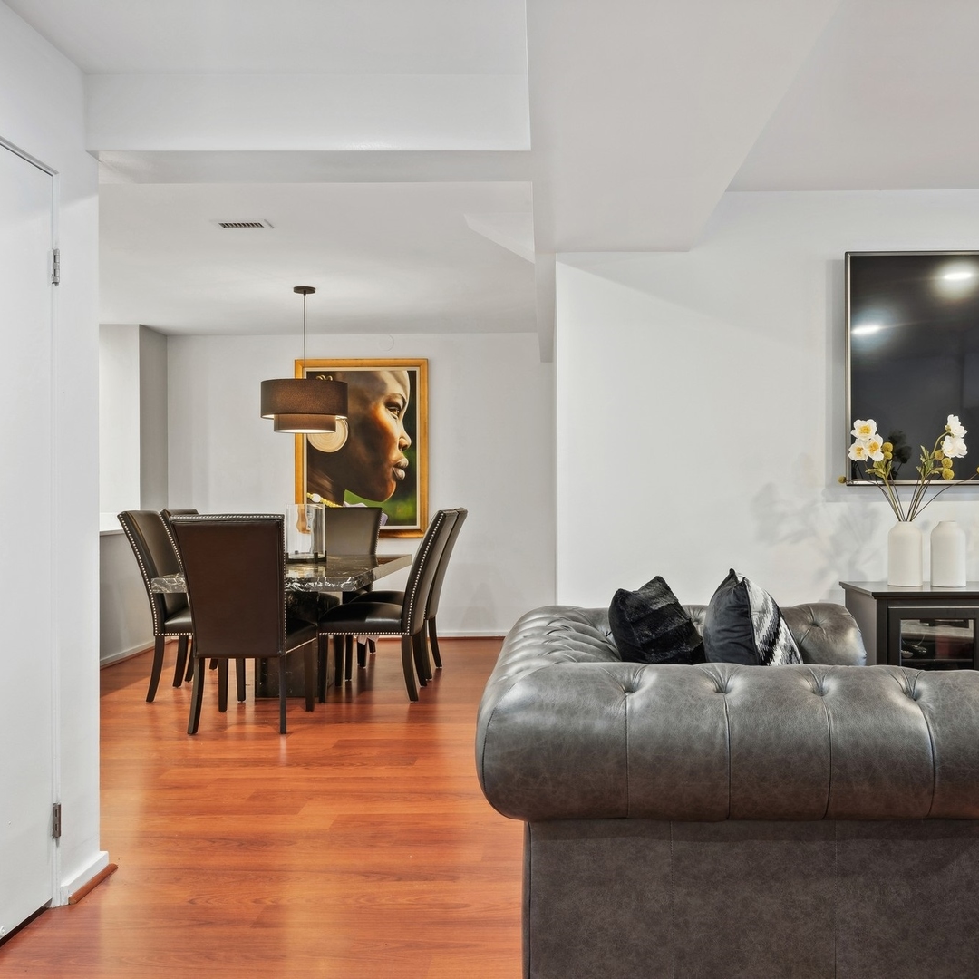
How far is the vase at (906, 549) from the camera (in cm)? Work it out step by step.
Edges: (904, 521), (904, 586)
Physical size ≈ 25.9 cm
Size in the image = 586 - 521 = 65 px
Focal length ≈ 980 px
Depth = focal length * physical size / size in the image = 980 * 25.9 / 65 = 390.5 cm
